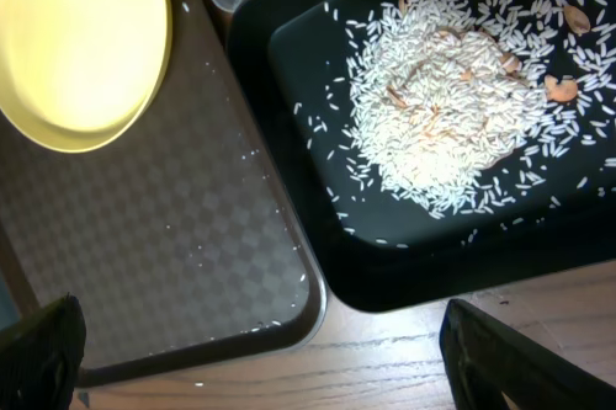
How far apart are the fingertips and the black tray located at (287, 47)?
A: 11.9 centimeters
B: 19.8 centimeters

B

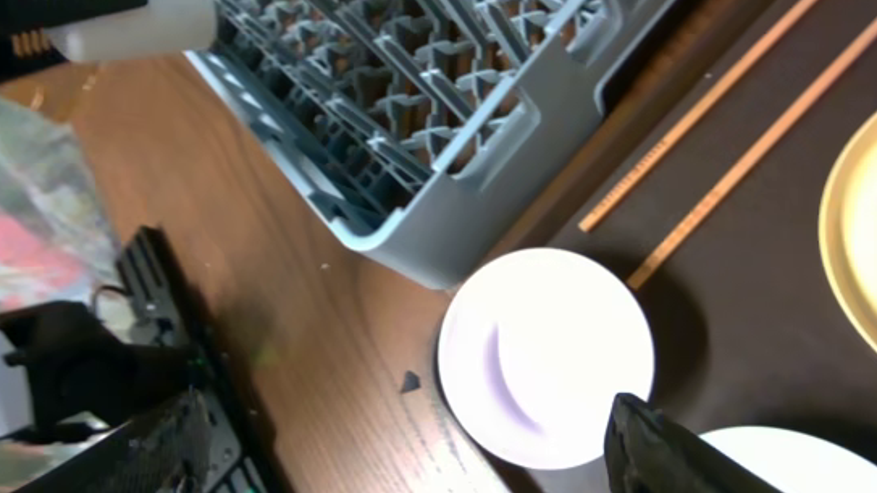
How far apart are the fingertips and the plate located at (546, 341)?
A: 58.4 centimeters
B: 38.6 centimeters
C: 25.5 centimeters
D: 88.4 centimeters

C

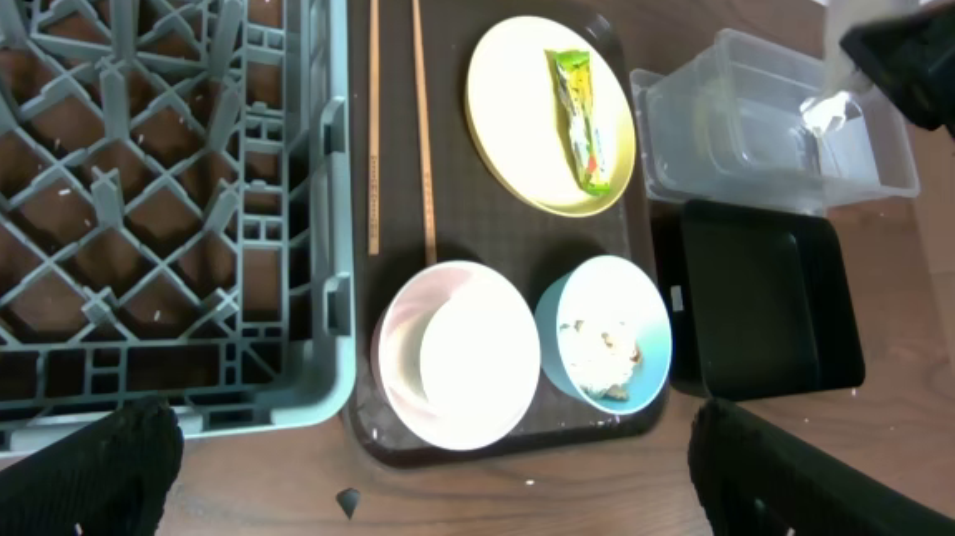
How far apart are the fingertips and the dark brown serving tray located at (532, 244)?
A: 7.9 centimeters
B: 17.1 centimeters
C: 36.9 centimeters

C

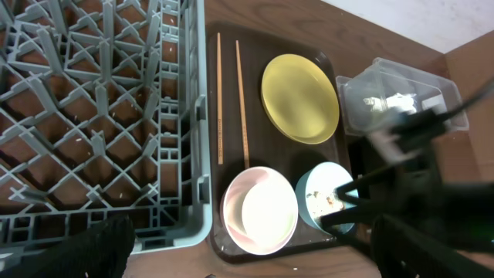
How far apart are the fingertips and the chopstick located at (239, 66)?
A: 130.0 centimeters
B: 71.6 centimeters
C: 39.4 centimeters
D: 21.7 centimeters

C

